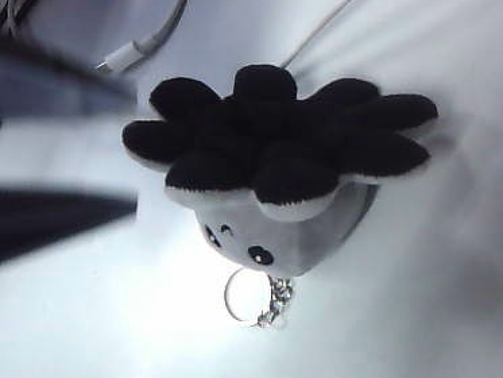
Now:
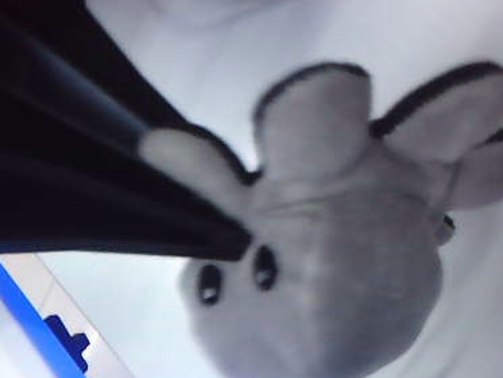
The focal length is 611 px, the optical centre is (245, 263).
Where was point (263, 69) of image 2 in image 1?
hidden
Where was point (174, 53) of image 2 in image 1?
[87, 166]
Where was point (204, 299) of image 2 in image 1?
moved
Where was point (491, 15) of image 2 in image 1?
hidden
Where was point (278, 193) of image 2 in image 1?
moved
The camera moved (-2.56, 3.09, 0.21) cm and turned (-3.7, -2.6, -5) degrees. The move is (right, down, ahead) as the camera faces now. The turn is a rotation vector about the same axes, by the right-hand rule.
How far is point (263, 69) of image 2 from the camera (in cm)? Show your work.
In image 1: hidden, so can't triangulate
Depth ≈ 27.8 cm
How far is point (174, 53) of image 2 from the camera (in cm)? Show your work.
In image 1: (87, 166)
Lens distortion: small
Corrected for the turn = (87, 166) rotated by (3.7, 2.6, 5) degrees = (125, 114)
Parallax in y = 114 - 53 = 61 px
Pixels from centre = 114 - 263 = -149 px
Depth = (focal length × move down - pixels from centre × move ahead) / parallax = (611 × 3.09 - (-149) × 0.21) / 61 = (1887.99 - (-31.29)) / 61 = 1919.28 / 61 = 31.5 cm
